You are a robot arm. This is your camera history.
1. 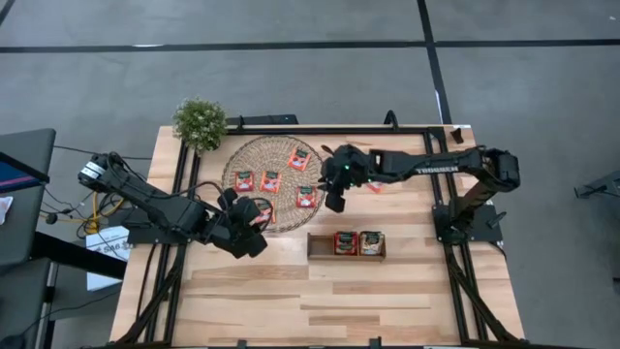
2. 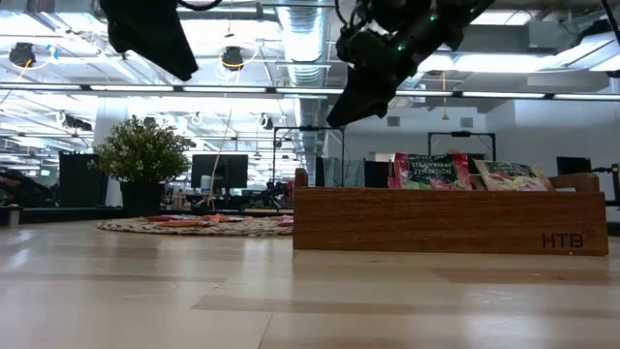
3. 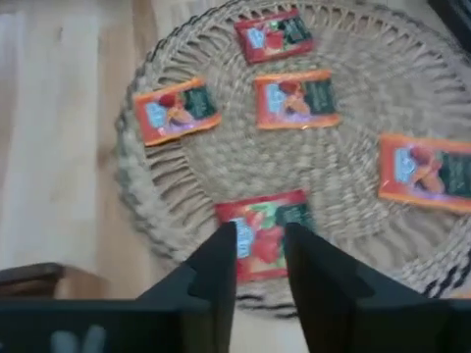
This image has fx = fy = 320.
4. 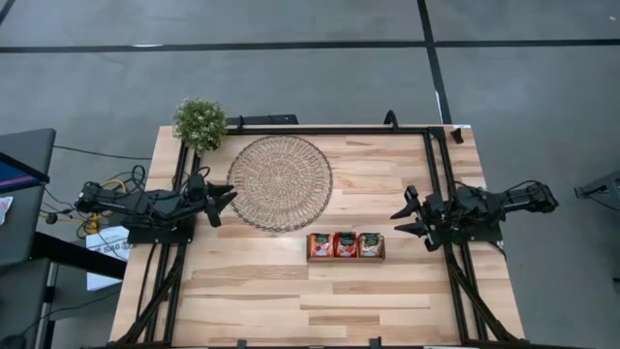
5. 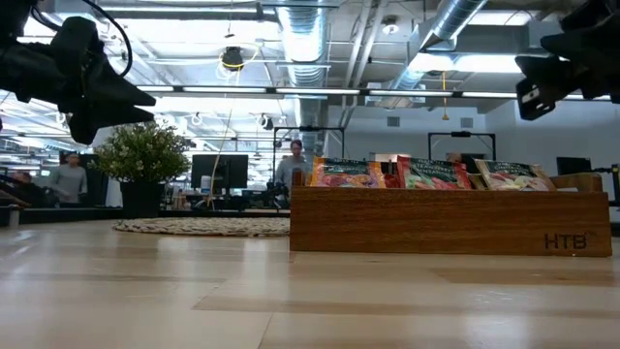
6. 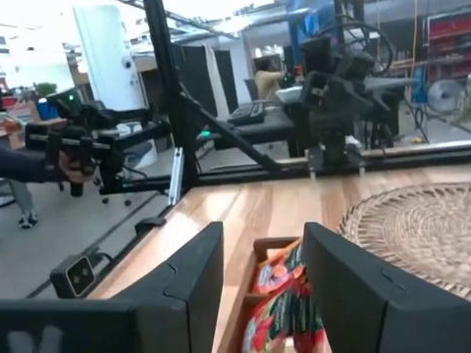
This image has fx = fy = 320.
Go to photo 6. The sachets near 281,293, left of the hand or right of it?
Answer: right
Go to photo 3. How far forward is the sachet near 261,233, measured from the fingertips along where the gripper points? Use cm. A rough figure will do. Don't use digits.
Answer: twelve centimetres
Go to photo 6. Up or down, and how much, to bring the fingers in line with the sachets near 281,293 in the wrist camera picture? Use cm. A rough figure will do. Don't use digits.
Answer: down: thirteen centimetres
